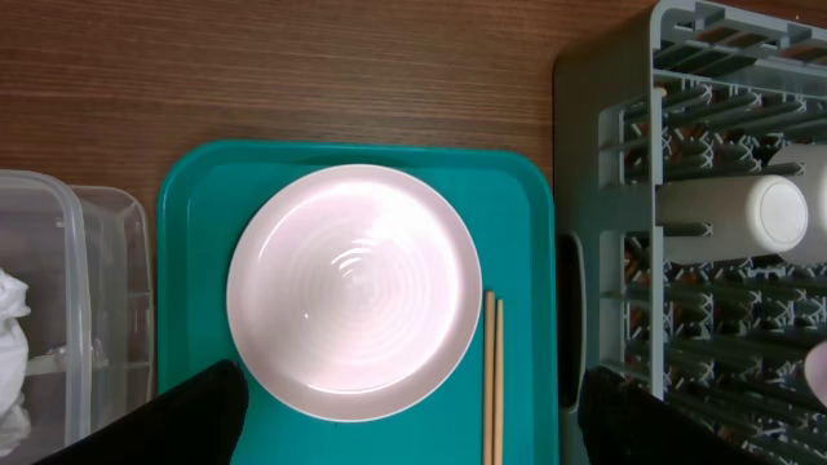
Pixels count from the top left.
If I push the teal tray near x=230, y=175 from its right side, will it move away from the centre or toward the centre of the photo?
Away from the centre
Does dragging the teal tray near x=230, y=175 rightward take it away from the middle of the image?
No
